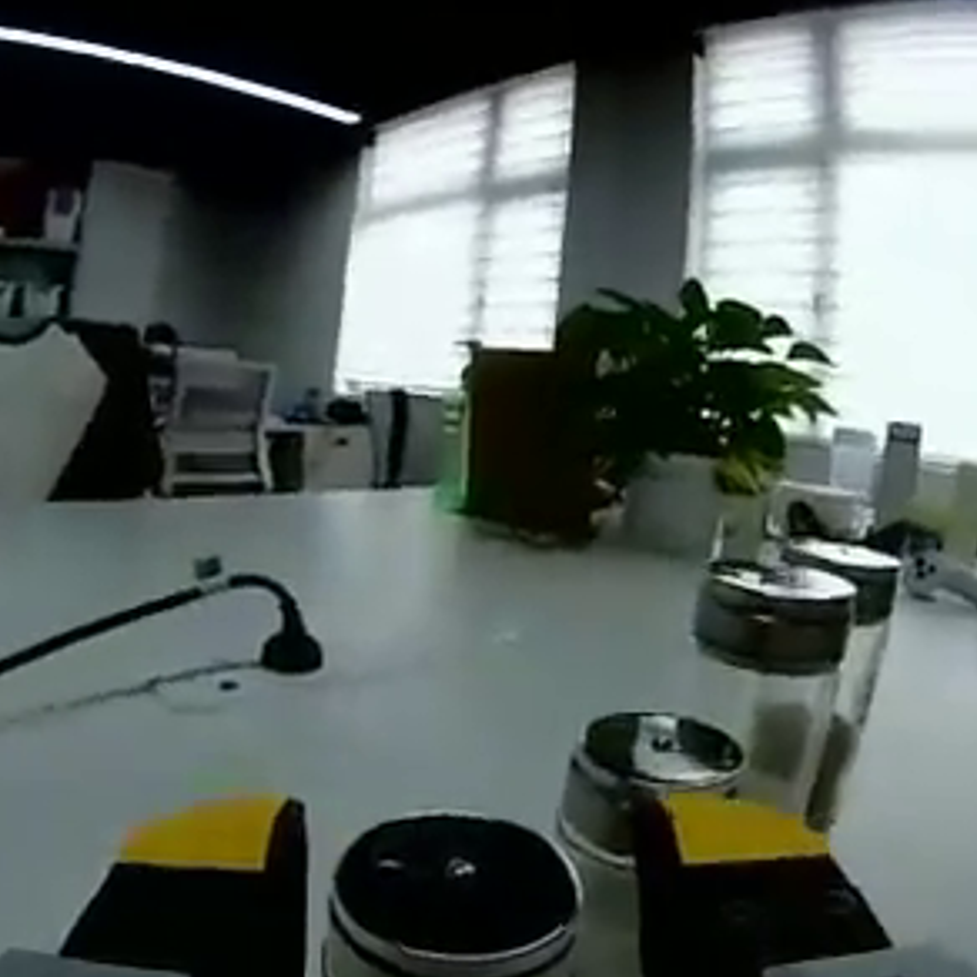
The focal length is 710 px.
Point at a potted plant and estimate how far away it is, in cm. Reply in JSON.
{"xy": [697, 389], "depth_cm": 89.4}
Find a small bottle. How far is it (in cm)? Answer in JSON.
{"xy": [771, 624], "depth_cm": 19.8}
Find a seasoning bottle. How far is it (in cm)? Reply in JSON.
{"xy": [450, 908], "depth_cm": 9.7}
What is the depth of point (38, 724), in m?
0.28
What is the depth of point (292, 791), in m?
0.27
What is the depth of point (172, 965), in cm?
5.9
